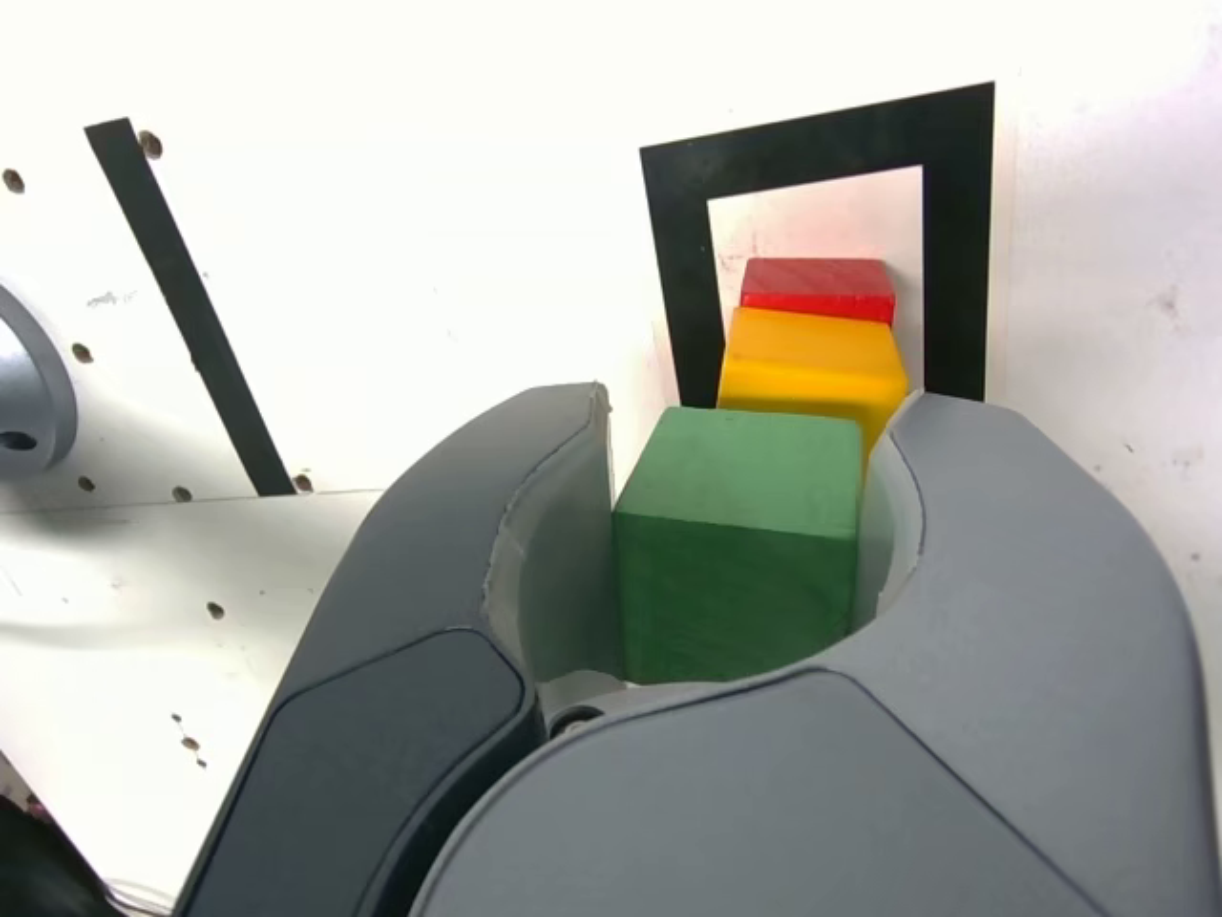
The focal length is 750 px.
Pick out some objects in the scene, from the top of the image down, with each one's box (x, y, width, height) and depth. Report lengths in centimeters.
1. red block: [739, 258, 156, 67], 19.6 cm
2. yellow block: [718, 308, 189, 147], 16.6 cm

